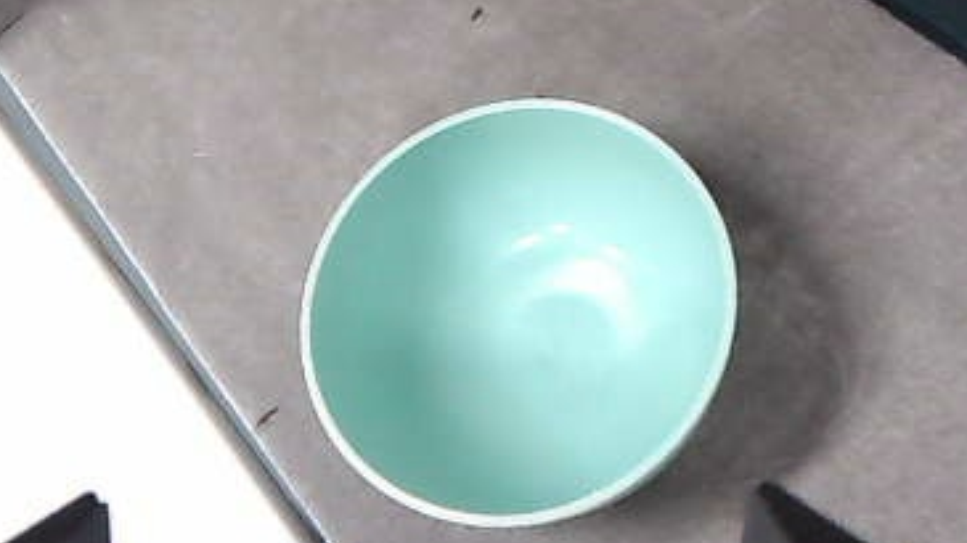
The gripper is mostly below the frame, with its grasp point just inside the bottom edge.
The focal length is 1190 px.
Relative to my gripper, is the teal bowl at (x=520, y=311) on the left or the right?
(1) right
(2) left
1
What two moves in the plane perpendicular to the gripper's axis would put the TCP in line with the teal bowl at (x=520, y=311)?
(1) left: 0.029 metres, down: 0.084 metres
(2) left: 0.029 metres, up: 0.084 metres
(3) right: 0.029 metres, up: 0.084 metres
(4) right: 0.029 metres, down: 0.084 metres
4
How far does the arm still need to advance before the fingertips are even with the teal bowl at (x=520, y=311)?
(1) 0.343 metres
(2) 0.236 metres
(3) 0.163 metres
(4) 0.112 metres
2
